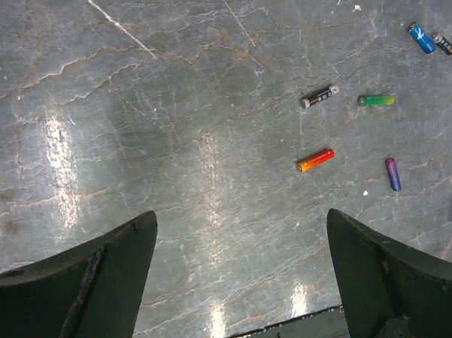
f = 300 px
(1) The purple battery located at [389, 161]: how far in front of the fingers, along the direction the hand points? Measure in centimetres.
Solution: About 16.3 cm
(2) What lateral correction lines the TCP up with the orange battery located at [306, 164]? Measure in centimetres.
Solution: Right 6.6 cm
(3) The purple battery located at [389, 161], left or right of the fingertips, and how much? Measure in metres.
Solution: Right 0.177 m
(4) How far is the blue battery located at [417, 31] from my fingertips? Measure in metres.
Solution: About 0.318 m
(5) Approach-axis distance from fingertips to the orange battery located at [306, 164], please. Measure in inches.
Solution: About 5.0 in
